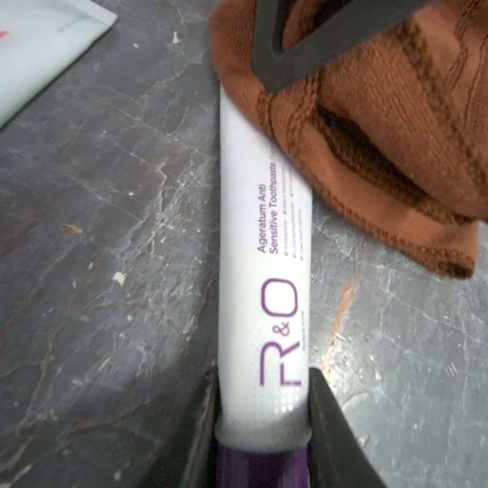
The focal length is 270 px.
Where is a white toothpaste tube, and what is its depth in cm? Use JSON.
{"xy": [264, 253], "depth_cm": 9.4}
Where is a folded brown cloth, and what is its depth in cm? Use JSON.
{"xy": [395, 135], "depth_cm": 10.0}
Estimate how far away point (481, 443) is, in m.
0.119
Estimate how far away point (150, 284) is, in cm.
10.4
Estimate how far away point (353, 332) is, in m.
0.118
